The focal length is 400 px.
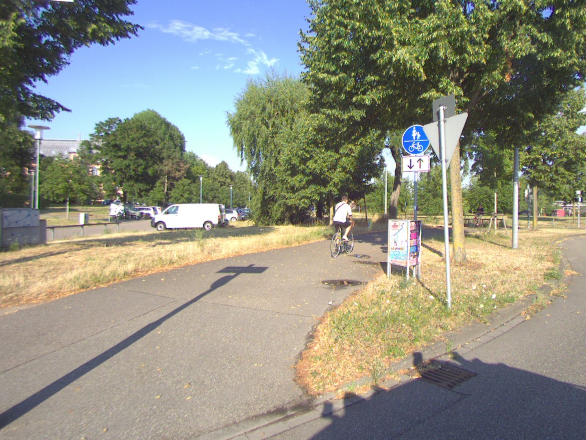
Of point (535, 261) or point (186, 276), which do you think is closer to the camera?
point (186, 276)

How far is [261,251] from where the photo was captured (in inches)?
496

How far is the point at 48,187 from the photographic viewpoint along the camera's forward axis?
35.9 metres

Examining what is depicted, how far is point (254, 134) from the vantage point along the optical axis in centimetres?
2643

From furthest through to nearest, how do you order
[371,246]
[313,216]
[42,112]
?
[313,216], [371,246], [42,112]

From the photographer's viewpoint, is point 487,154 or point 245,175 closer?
point 487,154

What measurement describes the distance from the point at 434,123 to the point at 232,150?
2350 centimetres

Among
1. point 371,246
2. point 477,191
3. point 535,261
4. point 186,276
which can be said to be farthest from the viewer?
point 477,191

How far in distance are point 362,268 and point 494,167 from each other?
1176cm

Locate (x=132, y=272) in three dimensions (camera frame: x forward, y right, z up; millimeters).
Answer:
(8495, -3244, -1027)

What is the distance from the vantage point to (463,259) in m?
10.1

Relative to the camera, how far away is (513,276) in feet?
26.7

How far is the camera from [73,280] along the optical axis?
7341mm

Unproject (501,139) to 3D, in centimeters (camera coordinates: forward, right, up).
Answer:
(1259, 675, 250)

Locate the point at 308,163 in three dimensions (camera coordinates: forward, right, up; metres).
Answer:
(21.59, 0.87, 2.93)

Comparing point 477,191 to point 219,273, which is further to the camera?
point 477,191

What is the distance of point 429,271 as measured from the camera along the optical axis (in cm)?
894

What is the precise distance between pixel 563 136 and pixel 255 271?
22.3 m

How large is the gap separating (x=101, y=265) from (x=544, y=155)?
91.5 ft

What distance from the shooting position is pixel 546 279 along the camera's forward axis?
7656 mm

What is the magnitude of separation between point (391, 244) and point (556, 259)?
567 centimetres

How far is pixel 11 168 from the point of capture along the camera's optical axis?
62.5m

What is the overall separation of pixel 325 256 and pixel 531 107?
7334 mm
